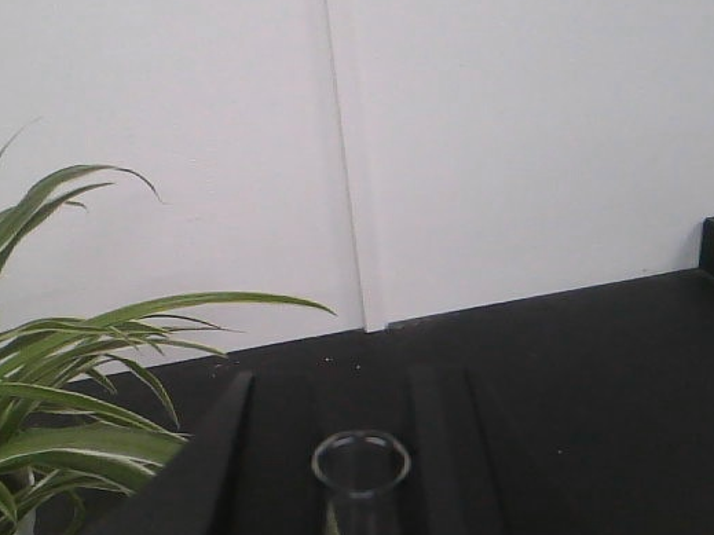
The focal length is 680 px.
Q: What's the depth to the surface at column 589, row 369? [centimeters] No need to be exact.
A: 71 centimeters
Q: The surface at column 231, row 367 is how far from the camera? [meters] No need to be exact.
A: 0.79 meters
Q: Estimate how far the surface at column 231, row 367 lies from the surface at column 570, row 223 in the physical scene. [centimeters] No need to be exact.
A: 44 centimeters
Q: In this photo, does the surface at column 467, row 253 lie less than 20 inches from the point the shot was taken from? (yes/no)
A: No
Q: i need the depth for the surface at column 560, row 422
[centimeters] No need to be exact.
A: 63 centimeters
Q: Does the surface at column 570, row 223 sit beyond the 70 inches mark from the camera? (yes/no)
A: No
